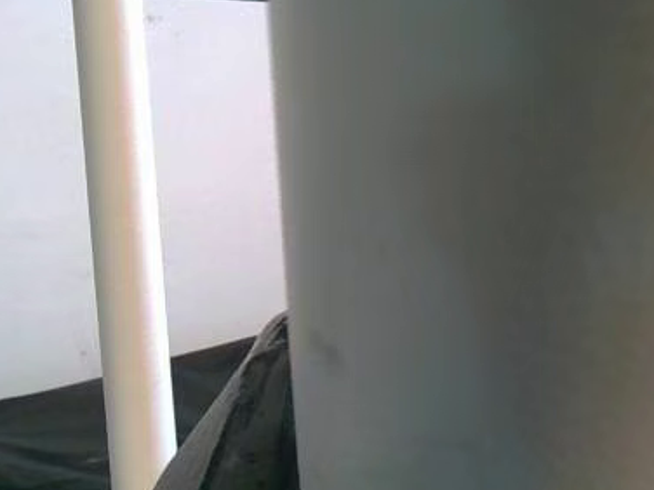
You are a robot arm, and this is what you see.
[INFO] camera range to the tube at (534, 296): 0.048 meters
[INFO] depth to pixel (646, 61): 0.041 meters
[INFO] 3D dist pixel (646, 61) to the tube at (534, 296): 0.017 meters
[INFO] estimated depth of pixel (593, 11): 0.041 meters
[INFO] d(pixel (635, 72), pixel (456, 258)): 0.017 meters
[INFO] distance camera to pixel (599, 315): 0.048 meters
